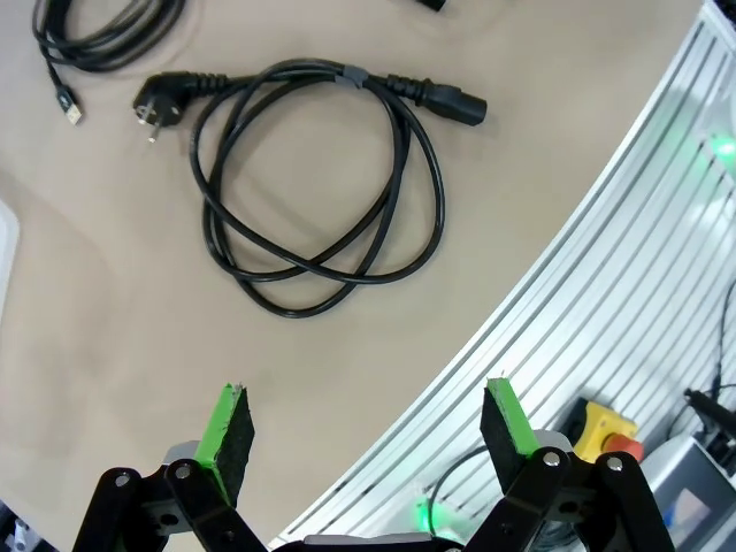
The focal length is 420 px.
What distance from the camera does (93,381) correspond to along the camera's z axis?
287 millimetres

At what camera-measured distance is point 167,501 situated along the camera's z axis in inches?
3.35

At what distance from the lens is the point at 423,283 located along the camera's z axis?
0.276m

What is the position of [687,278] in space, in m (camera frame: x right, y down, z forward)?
(0.427, -0.006, 0.437)

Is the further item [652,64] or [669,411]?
[669,411]

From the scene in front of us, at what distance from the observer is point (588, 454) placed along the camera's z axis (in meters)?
0.409

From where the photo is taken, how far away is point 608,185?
41.2 centimetres

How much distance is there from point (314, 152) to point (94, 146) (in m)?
0.168

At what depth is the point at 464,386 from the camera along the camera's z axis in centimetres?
45.6

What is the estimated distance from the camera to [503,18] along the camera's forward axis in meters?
0.241

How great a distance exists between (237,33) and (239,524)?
283 mm

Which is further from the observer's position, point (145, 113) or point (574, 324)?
point (574, 324)

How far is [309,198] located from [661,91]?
46.4cm

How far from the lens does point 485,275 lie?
0.276 metres

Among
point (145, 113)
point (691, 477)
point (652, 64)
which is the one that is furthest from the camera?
point (691, 477)

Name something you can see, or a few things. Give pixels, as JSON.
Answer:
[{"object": "thick power cable", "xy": [321, 196]}]

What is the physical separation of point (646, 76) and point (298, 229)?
297mm

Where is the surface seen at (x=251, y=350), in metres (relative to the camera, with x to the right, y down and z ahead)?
(-0.080, 0.047, 0.283)
